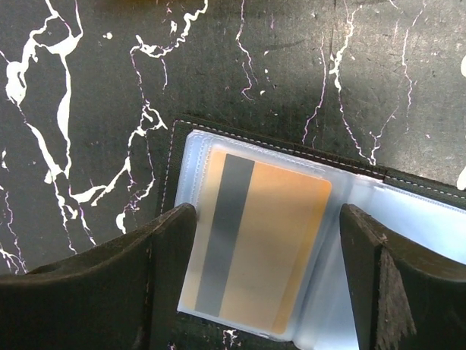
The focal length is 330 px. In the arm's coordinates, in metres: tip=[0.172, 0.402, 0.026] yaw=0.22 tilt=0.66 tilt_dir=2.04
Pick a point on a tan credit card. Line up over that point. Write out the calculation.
Tan credit card: pixel (262, 201)
Spot straight below the gripper: (268, 206)
Offset right in the image ≈ -0.003 m
Offset up in the image ≈ 0.003 m
Image right, in the arm's axes = (cos(yaw), sin(yaw)) = (cos(0.22), sin(0.22)) = (0.976, 0.218)
Image up, in the arm's axes = (-sin(yaw), cos(yaw)) = (-0.218, 0.976)
Move = offset right × image right + offset up × image up = -0.003 × (0.976, 0.218) + 0.003 × (-0.218, 0.976) = (-0.004, 0.002) m
Goal = tip + move = (0.172, 0.402) + (-0.004, 0.002) = (0.168, 0.404) m
Length of the move = √((-0.004)² + 0.002²) = 0.004 m
Lined up already (within 0.02 m)? 0.004 < 0.02, so yes
